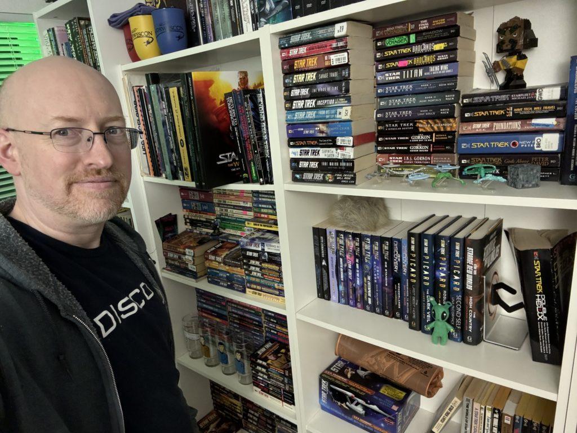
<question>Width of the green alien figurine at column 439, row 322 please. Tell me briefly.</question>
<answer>Probably around 52 mm.</answer>
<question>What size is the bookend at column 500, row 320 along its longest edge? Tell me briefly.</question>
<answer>I'd put the bookend at column 500, row 320 at 137 mm.</answer>
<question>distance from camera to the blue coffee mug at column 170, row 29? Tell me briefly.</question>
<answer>1057 mm, roughly.</answer>
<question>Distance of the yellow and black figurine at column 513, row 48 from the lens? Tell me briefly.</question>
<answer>Maybe 800 mm.</answer>
